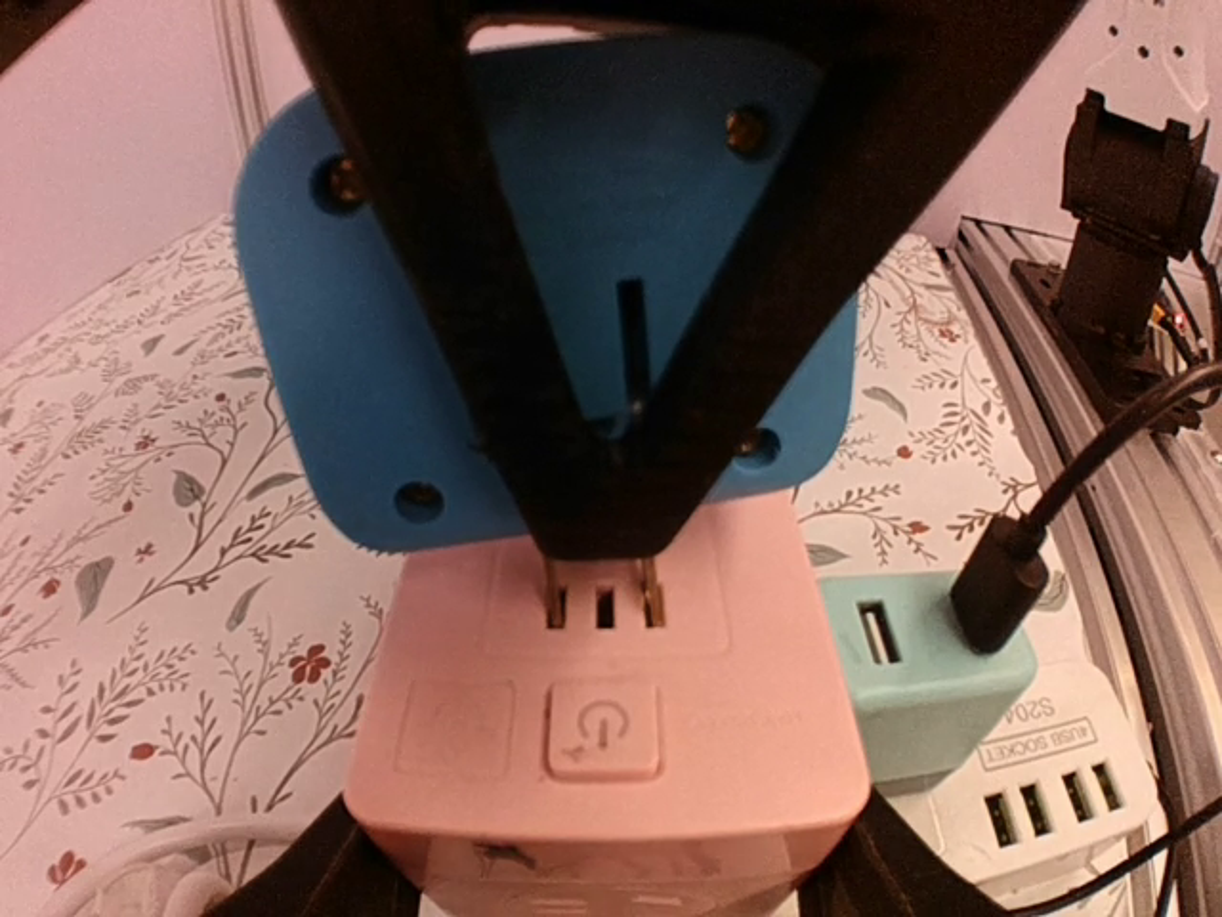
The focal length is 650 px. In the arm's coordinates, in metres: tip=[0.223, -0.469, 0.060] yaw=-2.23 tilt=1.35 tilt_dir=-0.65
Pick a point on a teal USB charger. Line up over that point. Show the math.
Teal USB charger: pixel (930, 696)
Going straight down, the gripper lands at: (607, 785)
Error right in the image ≈ 0.048 m
Error up in the image ≈ 0.003 m
Image right, in the arm's axes = (cos(yaw), sin(yaw)) = (cos(-2.23), sin(-2.23)) = (-0.612, -0.790)
Image up, in the arm's axes = (-sin(yaw), cos(yaw)) = (0.790, -0.612)
Move = error right × image right + error up × image up = 0.048 × (-0.612, -0.790) + 0.003 × (0.790, -0.612) = (-0.027, -0.040) m
Goal = tip + move = (0.223, -0.469) + (-0.027, -0.040) = (0.196, -0.509) m
Distance to move = √((-0.027)² + (-0.040)²) = 0.048 m
Already lined up (within 0.02 m)? 0.048 ≥ 0.02, so no
